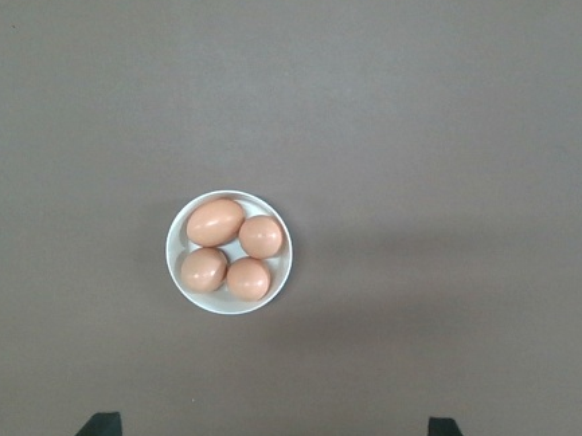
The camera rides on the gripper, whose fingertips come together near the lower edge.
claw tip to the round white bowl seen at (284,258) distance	0.339 m
